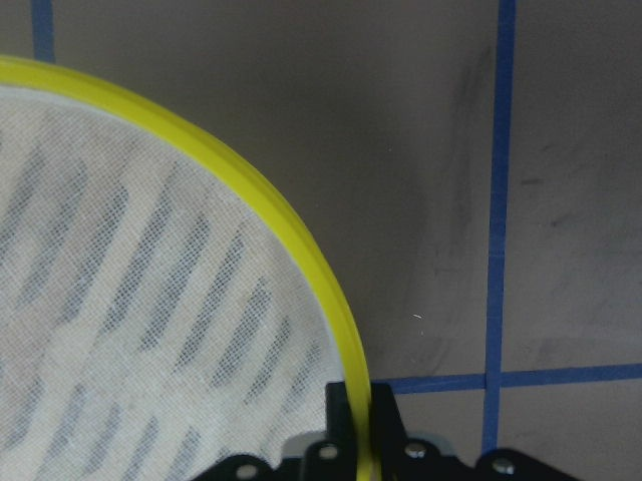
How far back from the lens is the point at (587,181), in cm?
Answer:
27.0 cm
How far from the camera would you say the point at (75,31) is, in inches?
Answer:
9.0 in
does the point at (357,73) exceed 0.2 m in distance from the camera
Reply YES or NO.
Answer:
YES
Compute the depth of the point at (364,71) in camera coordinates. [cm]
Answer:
24.7 cm
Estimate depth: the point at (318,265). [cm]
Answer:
12.2 cm
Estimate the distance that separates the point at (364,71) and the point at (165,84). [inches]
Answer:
4.1 in
